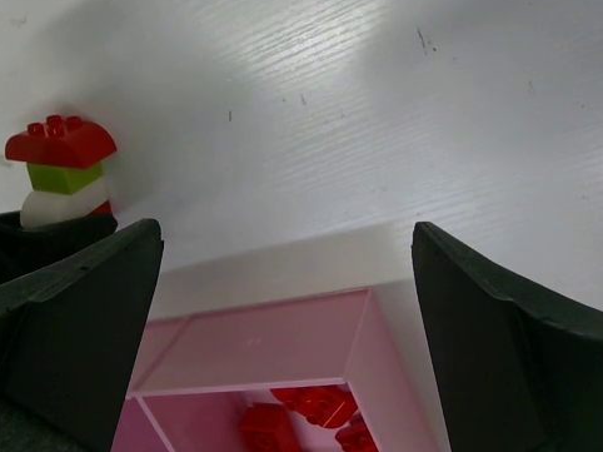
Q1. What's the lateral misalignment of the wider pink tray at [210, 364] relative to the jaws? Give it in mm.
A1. 51 millimetres to the left

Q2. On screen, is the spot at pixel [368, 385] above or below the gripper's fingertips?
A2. below

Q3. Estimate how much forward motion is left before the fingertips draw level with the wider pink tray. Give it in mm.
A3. 19 millimetres

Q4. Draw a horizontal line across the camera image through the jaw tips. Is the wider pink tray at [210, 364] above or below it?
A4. below

